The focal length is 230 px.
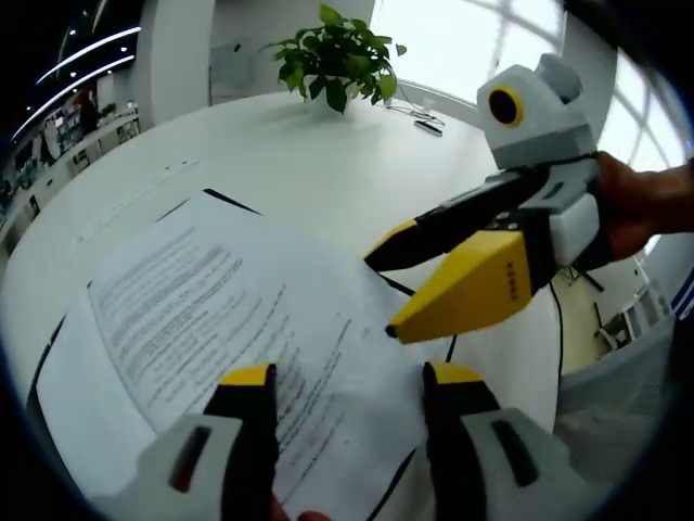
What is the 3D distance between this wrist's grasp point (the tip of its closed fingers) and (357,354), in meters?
0.02

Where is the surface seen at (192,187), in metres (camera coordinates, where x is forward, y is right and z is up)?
(0.247, -0.215, 0.100)

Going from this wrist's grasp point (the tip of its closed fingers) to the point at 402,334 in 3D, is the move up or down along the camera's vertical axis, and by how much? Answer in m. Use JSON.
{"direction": "up", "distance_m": 0.036}

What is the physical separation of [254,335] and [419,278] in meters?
0.14

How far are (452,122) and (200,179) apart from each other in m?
1.35

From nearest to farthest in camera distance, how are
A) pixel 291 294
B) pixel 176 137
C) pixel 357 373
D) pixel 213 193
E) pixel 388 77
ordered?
pixel 357 373
pixel 291 294
pixel 213 193
pixel 176 137
pixel 388 77

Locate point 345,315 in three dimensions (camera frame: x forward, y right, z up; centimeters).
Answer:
(14.9, -0.3, -3.6)

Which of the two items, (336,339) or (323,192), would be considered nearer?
(336,339)

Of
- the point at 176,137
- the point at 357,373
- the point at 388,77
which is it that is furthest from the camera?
the point at 388,77

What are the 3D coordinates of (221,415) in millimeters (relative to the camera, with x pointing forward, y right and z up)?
(57, -45, -54)

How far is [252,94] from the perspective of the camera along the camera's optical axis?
2.12 m

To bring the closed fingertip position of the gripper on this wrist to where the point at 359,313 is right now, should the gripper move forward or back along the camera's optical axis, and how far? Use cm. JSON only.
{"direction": "forward", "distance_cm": 3.6}

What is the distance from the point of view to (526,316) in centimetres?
18.4

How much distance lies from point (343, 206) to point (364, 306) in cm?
13.6

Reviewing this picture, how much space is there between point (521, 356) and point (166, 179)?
506 millimetres

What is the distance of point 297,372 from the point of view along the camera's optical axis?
0.12 m

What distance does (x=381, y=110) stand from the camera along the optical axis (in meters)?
0.80

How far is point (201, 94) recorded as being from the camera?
1.70 metres

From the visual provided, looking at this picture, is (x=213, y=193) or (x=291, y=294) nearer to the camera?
(x=291, y=294)

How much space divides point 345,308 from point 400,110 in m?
1.08

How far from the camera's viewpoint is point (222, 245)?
176 millimetres

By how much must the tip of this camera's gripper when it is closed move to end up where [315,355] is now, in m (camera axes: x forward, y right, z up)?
(0.012, -0.024, 0.002)

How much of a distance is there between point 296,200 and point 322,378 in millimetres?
194

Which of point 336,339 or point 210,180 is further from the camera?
point 210,180

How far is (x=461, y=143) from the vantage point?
646mm

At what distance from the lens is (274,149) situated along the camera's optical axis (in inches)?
13.80

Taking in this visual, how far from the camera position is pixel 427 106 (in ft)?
3.94
